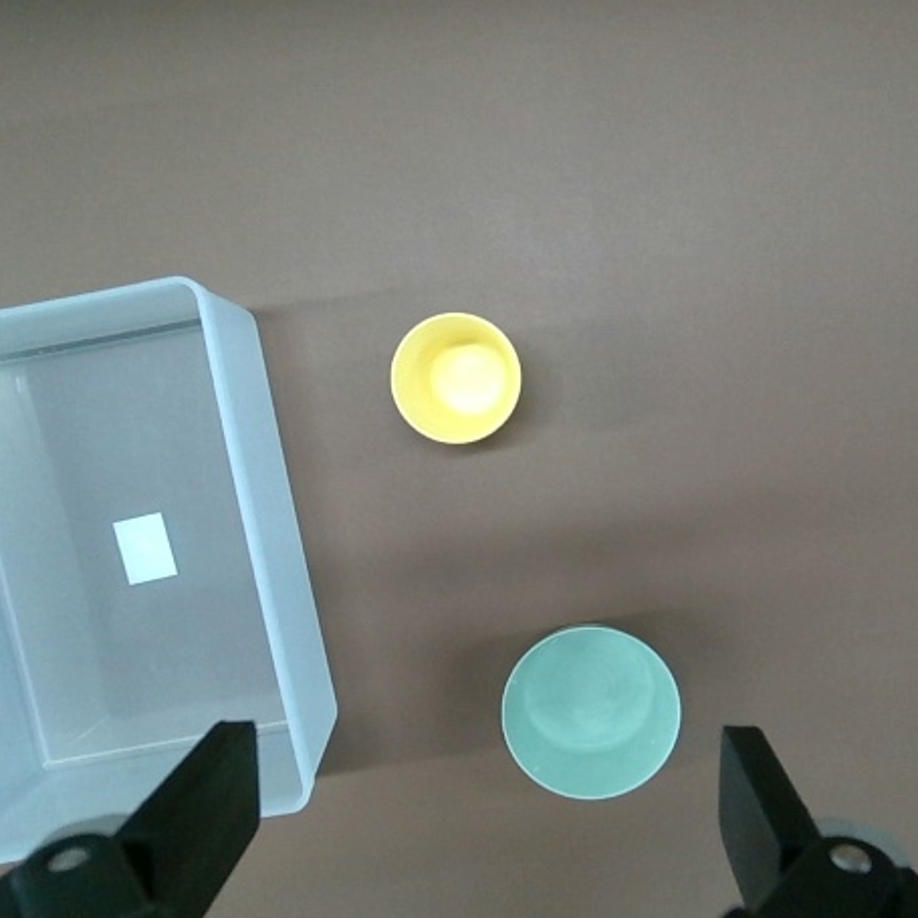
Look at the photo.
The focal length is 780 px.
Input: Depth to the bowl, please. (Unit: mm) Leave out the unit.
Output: 558
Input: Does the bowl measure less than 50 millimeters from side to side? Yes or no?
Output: no
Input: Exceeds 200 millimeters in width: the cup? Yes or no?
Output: no
